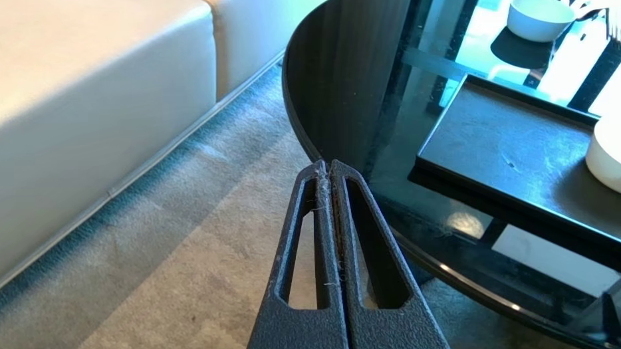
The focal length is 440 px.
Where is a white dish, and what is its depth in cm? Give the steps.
Location: (540, 17)
Endpoints: (509, 12), (568, 25)
Apparent size = √((568 - 509)² + (25 - 12)²) = 60 px
True size ≈ 10.6 cm
Depth = focal length · true size / apparent size = 440 · 10.6 / 60 = 77.7 cm
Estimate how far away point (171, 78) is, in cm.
91.2
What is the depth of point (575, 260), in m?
0.471
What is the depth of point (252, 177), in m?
1.179
